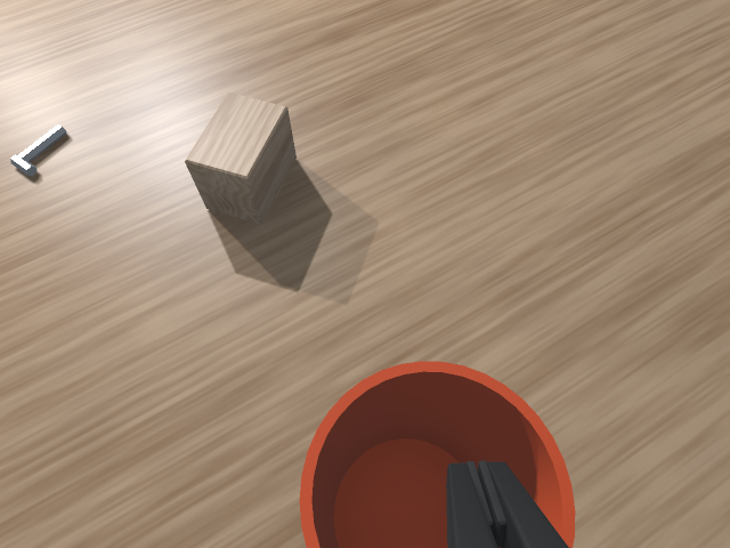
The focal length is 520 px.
> So how far away from us is the hex key at (37,150) in this picture, in millimetres? Number only.
302
> Is it the spot at pixel (641,416) or the spot at pixel (154,32) that's closer to the camera?
spot at pixel (641,416)
> depth of the block at (243,158)
Measure in millimetres. Number only.
252
> What's the depth of the spot at pixel (76,475) in this frame, in millimetres? Number only.
224
> Need to know the nearer one: the spot at pixel (111,156) or the spot at pixel (534,403).
spot at pixel (534,403)
